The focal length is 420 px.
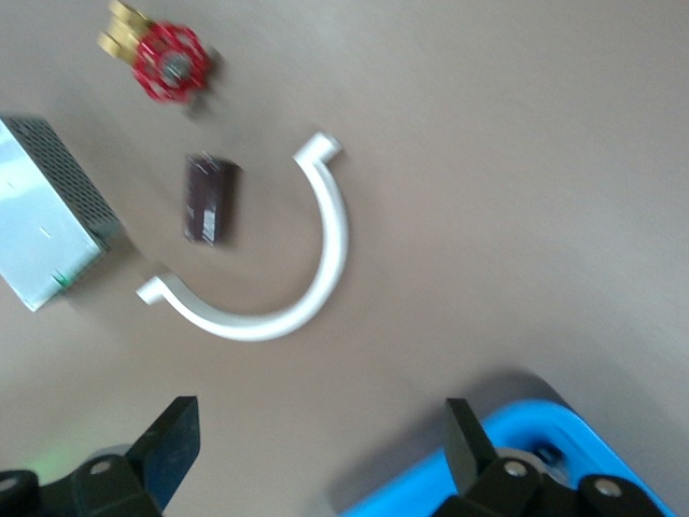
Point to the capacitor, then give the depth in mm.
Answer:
(210, 199), 306 mm

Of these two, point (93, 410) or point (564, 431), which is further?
point (93, 410)

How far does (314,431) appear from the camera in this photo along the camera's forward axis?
14.09 inches

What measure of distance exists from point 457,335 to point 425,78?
0.181 m

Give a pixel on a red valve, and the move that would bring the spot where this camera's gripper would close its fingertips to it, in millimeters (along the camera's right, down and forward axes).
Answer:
(170,65), offset (-104, -190, 104)

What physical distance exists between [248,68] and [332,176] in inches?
3.77

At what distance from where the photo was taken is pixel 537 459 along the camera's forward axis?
1.024 ft

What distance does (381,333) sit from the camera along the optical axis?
0.322 metres

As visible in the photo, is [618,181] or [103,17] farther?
[103,17]

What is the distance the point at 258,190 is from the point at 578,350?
0.259 meters

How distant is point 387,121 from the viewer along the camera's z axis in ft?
0.924

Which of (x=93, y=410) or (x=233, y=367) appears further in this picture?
(x=93, y=410)

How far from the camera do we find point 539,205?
0.274m

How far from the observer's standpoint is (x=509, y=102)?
0.863ft

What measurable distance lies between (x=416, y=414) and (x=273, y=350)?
12.6 cm

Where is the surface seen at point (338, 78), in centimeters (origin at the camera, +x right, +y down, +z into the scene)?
(-0.6, -12.5, 28.1)

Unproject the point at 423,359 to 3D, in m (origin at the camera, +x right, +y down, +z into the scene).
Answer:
(0.058, 0.074, 0.320)

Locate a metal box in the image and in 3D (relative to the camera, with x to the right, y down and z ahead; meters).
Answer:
(48, 226), at (-0.229, -0.028, 0.317)

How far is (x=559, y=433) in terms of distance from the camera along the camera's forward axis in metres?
0.307

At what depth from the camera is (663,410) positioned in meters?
0.291
